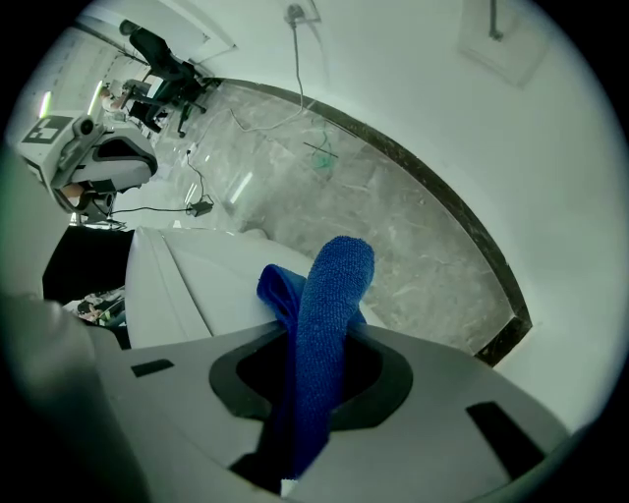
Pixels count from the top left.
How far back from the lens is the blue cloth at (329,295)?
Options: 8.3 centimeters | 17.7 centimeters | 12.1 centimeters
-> 8.3 centimeters
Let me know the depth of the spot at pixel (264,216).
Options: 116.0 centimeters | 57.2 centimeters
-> 57.2 centimeters
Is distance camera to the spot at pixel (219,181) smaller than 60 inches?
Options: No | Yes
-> Yes
